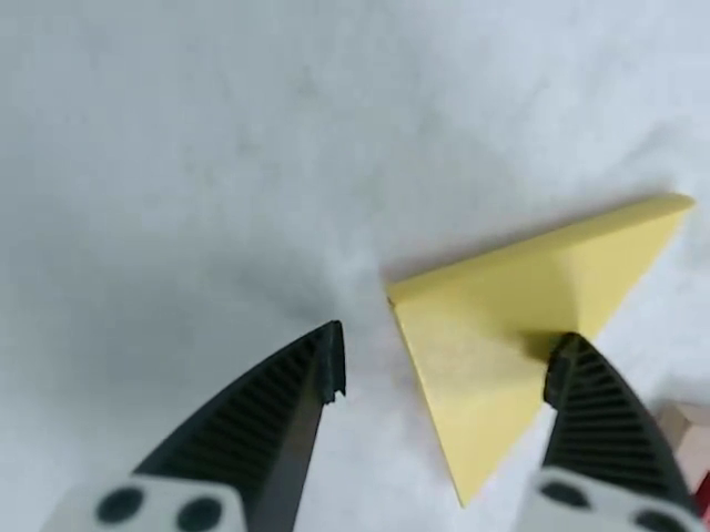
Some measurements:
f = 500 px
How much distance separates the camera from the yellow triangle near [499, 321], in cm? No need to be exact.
Its depth is about 13 cm.

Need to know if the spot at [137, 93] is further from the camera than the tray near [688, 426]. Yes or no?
no

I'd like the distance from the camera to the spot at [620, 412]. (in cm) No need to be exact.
It's about 10 cm away.

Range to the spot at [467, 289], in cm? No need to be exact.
I'd say 12 cm.

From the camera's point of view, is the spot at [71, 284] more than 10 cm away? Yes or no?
yes

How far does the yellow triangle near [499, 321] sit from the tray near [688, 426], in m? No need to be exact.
The distance is about 0.06 m.

